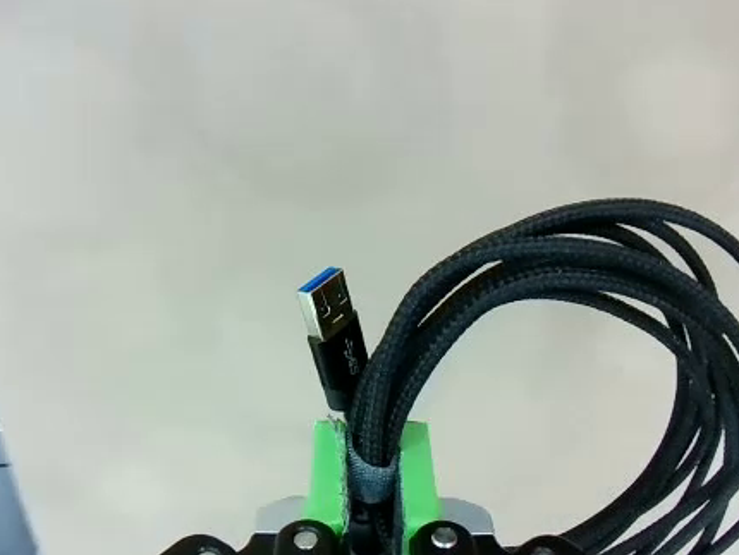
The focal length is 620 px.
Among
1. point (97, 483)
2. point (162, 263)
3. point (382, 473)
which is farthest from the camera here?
point (97, 483)

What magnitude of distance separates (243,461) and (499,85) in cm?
24.9

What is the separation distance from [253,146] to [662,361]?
23.2 cm

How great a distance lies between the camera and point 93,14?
0.282 m

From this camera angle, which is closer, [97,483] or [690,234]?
[690,234]

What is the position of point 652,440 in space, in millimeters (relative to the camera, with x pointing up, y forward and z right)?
(-88, 309, 155)

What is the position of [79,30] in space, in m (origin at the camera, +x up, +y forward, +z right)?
(0.132, 0.285, -0.151)

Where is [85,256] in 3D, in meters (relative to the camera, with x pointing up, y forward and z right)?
(0.013, 0.324, -0.159)

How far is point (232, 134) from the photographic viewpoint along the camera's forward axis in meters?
0.292

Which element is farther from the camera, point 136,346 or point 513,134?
point 136,346

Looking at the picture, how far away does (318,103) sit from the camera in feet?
0.925

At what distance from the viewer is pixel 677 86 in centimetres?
25.4

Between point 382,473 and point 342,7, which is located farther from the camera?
point 342,7

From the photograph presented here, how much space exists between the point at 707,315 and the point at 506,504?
24.1 cm

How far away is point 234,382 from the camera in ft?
1.096

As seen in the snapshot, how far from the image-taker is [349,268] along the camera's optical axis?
0.304 meters

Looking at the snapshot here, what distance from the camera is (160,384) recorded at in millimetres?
342

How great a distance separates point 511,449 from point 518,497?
33 mm

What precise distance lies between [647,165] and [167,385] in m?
0.280

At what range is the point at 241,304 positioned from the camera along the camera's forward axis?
31.9 cm

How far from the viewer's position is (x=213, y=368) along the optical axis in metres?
0.333

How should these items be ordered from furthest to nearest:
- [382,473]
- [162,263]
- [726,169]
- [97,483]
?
[97,483] > [162,263] > [726,169] > [382,473]

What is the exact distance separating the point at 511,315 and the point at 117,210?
0.692 feet
